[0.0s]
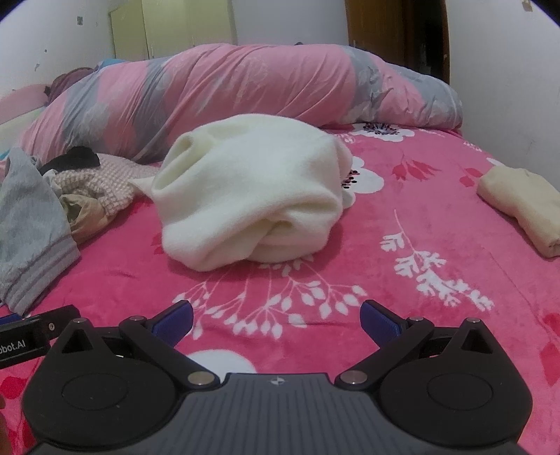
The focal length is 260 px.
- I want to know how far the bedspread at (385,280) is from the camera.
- Its depth is about 271 mm.
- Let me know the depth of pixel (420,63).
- Somewhere near 1759 mm.
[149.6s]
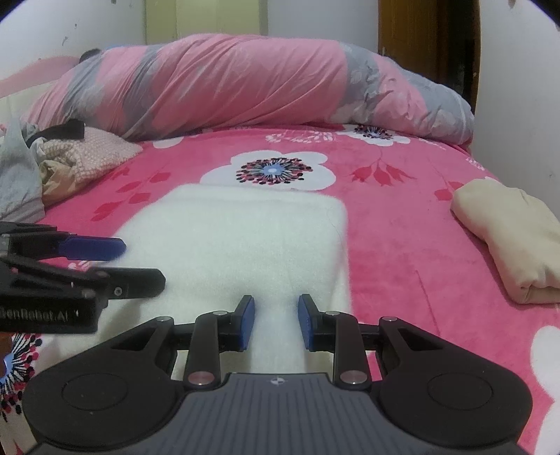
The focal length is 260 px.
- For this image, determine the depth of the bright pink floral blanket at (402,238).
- Approximately 307 mm.
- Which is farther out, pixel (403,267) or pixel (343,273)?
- Pixel (403,267) is more distant.
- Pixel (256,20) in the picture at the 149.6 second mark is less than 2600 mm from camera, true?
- yes
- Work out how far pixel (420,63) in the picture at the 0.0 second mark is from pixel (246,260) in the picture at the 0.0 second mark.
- It comes to 2580 mm.
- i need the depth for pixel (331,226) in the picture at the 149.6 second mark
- 190 mm.
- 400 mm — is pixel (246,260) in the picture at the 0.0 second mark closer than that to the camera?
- yes
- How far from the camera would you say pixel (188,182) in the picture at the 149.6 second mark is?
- The depth is 465 mm.
